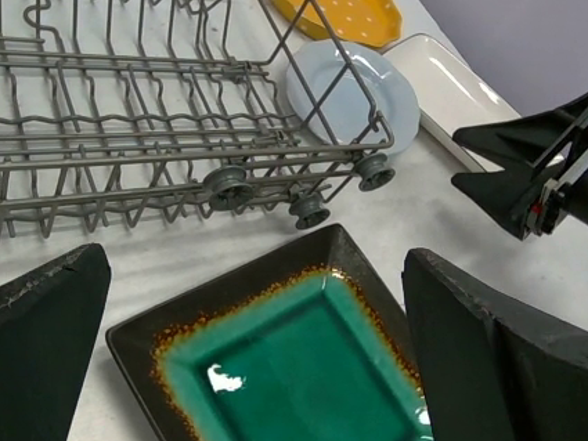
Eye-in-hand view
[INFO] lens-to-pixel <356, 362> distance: 15.6 inches
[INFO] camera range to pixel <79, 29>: 17.9 inches
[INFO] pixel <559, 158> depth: 17.4 inches
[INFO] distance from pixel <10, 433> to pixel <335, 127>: 18.8 inches
